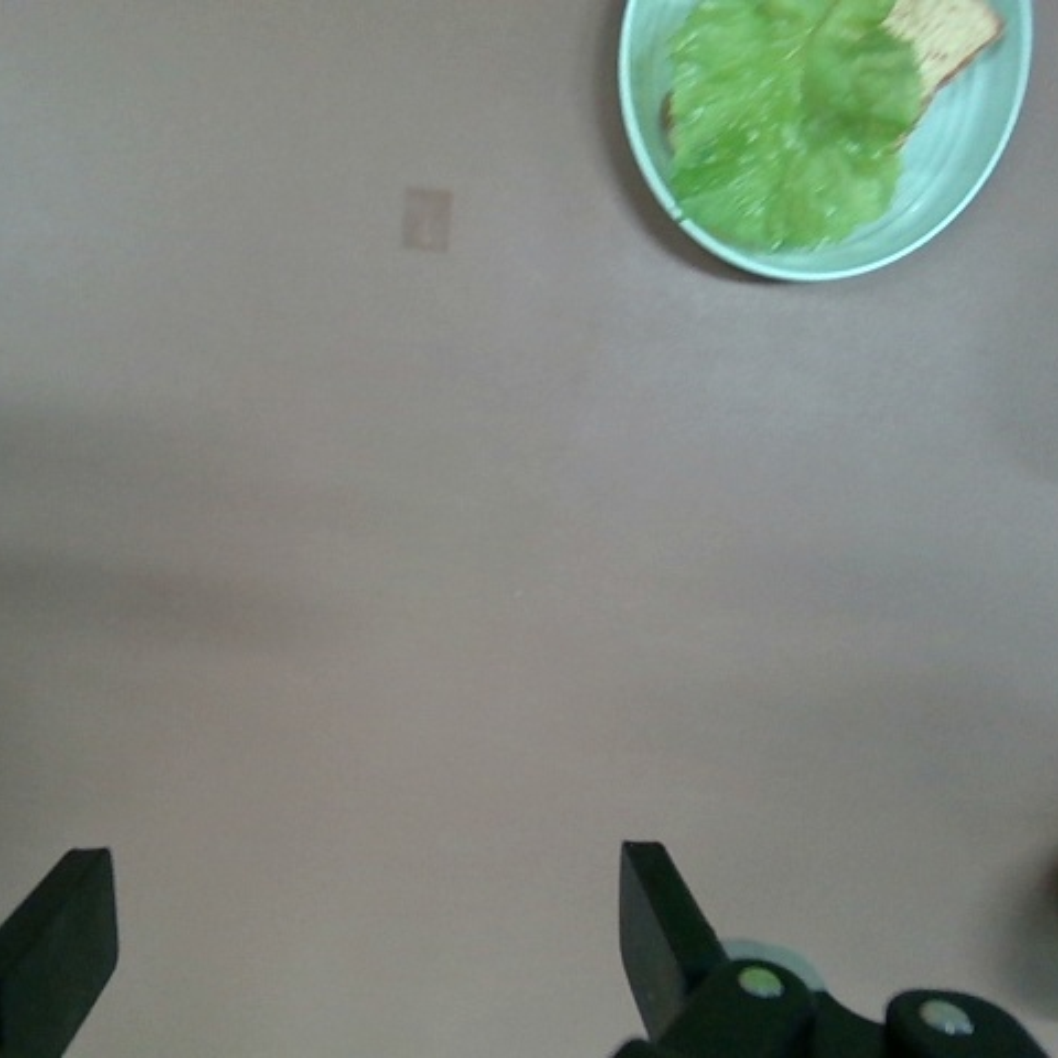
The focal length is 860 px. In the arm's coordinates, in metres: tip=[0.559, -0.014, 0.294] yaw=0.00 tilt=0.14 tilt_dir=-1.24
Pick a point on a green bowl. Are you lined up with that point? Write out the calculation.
Green bowl: pixel (955, 148)
Spot straight below the gripper: (380, 532)
Gap right in the image ≈ 0.289 m
Gap up in the image ≈ 0.186 m
Image right, in the arm's axes = (cos(yaw), sin(yaw)) = (cos(0.00), sin(0.00)) = (1.000, 0.000)
Image up, in the arm's axes = (-sin(yaw), cos(yaw)) = (0.000, 1.000)
Move = gap right · image right + gap up · image up = 0.289 · (1.000, 0.000) + 0.186 · (0.000, 1.000) = (0.289, 0.186) m
New position = tip + move = (0.559, -0.014) + (0.289, 0.186) = (0.848, 0.172) m
Length of the move = √(0.289² + 0.186²) = 0.344 m
Lined up (within 0.02 m)? 0.344 ≥ 0.02, so no
